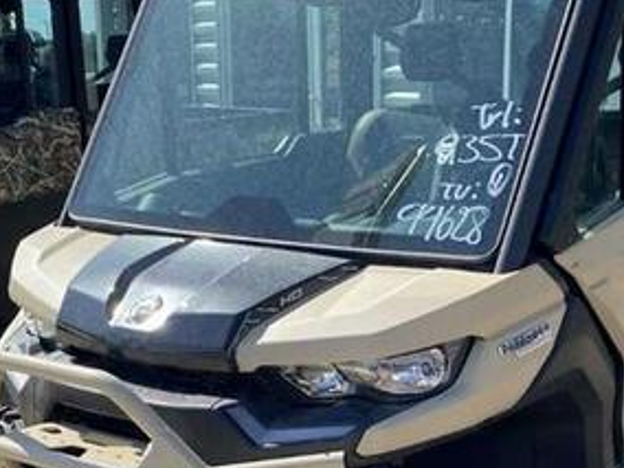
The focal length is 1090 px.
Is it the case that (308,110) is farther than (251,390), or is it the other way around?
(308,110)

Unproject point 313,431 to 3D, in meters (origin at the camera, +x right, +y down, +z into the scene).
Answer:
(0.00, 0.39, 2.16)

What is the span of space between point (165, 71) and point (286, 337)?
3.83 feet

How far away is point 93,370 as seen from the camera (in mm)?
2340

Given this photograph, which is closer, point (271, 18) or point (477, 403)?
point (477, 403)

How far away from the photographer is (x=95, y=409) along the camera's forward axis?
2.41 metres

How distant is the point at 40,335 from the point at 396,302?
96 cm

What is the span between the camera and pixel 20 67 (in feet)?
19.1

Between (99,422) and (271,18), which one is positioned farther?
(271,18)

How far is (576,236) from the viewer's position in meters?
2.43

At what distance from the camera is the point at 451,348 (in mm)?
2207

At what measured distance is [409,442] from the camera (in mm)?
2138

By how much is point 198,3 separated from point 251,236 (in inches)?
31.0

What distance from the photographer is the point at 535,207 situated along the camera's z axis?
7.70 feet

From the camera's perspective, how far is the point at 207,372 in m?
2.26

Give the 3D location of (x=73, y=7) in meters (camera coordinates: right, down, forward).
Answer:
(-1.28, -1.21, 6.05)

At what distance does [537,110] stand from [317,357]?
0.76 metres

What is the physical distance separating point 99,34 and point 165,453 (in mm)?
4415

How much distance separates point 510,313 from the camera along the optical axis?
7.36 ft

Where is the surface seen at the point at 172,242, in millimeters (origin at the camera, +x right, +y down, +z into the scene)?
(-337, 23, 2683)

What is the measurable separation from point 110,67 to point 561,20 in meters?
4.14
